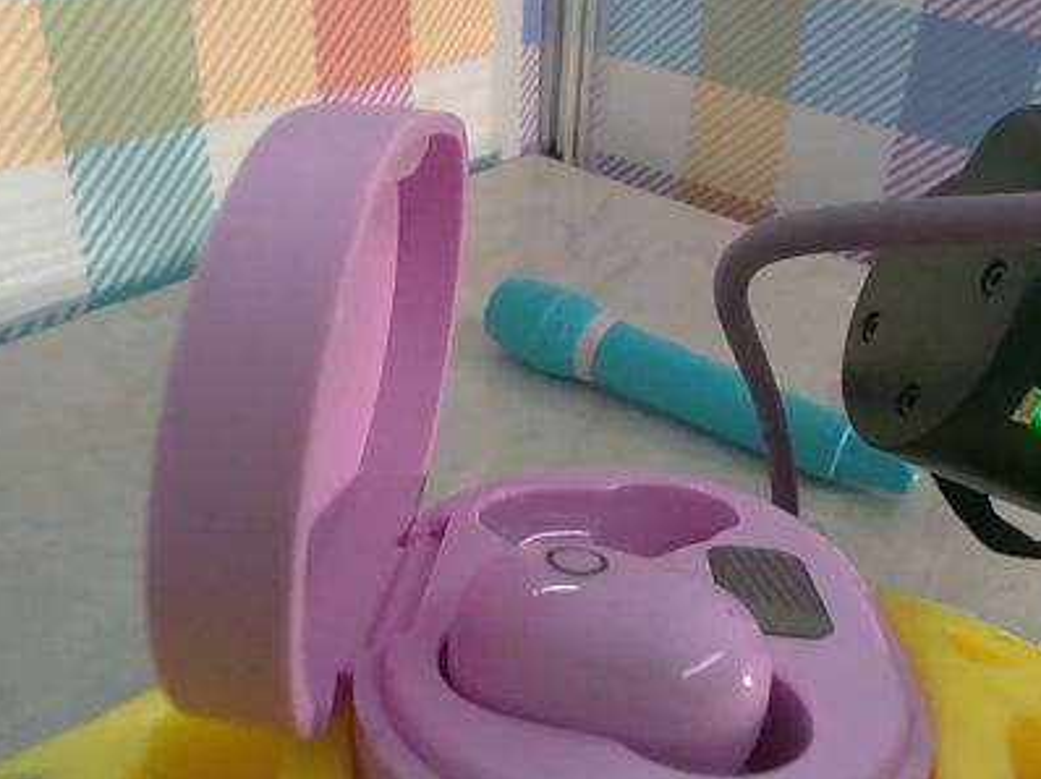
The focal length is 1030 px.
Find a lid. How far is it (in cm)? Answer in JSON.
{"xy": [315, 335], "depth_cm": 5.1}
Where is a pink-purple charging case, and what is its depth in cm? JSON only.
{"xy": [330, 568], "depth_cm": 7.7}
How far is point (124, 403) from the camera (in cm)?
49.5
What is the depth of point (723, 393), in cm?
49.8
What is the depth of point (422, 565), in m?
0.08
